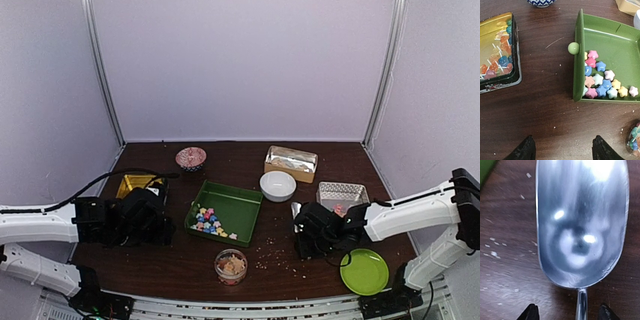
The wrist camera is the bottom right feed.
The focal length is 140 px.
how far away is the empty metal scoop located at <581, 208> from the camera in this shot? 11.3 cm
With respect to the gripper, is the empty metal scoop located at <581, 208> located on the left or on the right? right
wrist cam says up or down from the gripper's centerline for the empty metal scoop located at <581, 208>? up
